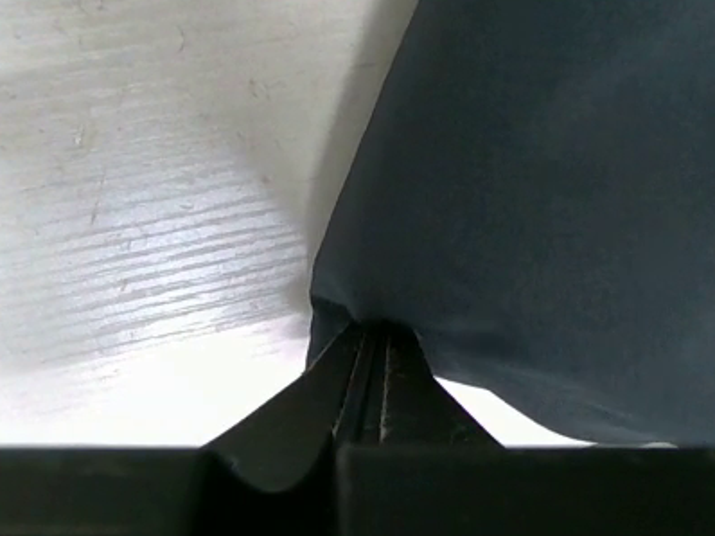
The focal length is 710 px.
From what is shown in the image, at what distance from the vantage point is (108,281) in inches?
5.05

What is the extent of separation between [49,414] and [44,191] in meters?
0.074

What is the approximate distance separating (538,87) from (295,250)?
0.055m

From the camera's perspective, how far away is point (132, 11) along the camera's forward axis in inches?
3.39

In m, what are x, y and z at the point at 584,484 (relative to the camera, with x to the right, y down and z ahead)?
(0.011, 0.010, 0.033)

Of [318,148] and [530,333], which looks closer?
[318,148]

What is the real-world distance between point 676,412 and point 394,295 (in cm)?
9.2

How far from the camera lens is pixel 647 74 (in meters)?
0.109

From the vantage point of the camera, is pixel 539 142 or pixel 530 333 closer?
pixel 539 142

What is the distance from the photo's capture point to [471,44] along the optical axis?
0.329 feet

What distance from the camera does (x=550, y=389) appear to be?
167 mm

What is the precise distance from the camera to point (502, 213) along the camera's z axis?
0.419 feet

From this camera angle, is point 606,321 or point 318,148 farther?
point 606,321

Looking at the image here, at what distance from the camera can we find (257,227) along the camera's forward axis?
0.127 metres

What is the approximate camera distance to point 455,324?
147mm

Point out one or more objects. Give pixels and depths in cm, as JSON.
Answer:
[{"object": "cloth", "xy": [688, 121], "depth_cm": 11.7}]

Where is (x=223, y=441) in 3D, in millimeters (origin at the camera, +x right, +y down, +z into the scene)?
(-16, 21, 86)

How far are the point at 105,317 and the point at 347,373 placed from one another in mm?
54
